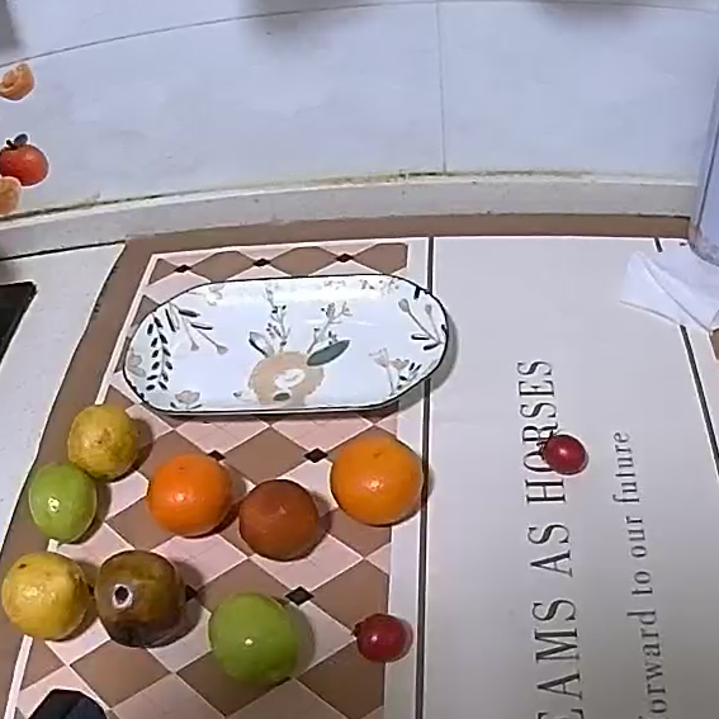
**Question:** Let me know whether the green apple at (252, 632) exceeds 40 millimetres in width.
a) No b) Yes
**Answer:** b) Yes

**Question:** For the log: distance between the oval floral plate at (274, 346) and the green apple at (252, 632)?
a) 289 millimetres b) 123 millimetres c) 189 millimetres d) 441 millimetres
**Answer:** a) 289 millimetres

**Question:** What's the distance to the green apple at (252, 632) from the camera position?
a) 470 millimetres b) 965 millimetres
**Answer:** a) 470 millimetres

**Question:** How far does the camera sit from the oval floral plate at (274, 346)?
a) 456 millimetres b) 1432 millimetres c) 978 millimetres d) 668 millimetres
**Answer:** d) 668 millimetres

